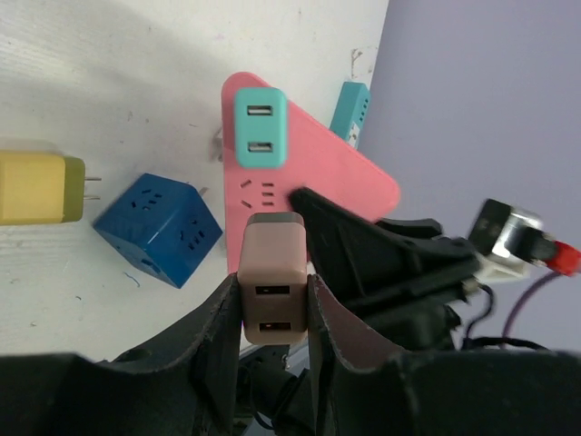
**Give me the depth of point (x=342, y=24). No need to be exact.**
50 centimeters.

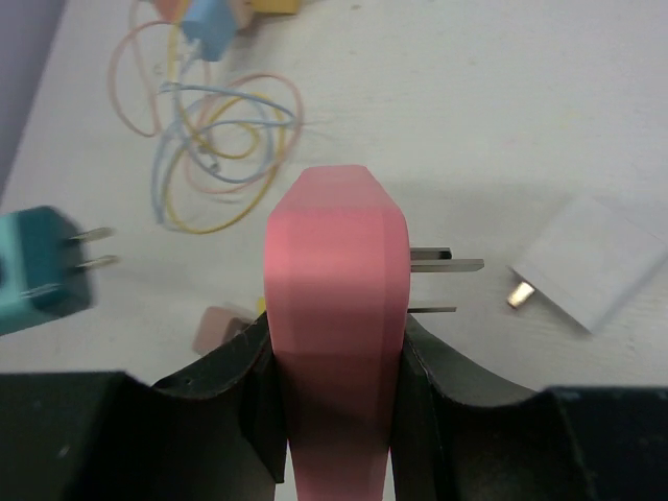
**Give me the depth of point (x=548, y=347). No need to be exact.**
24 centimeters.

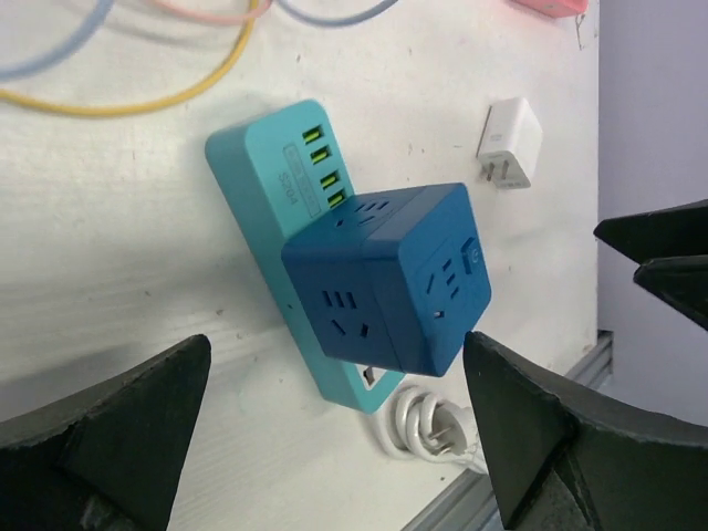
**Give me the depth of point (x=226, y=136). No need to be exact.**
18 centimeters.

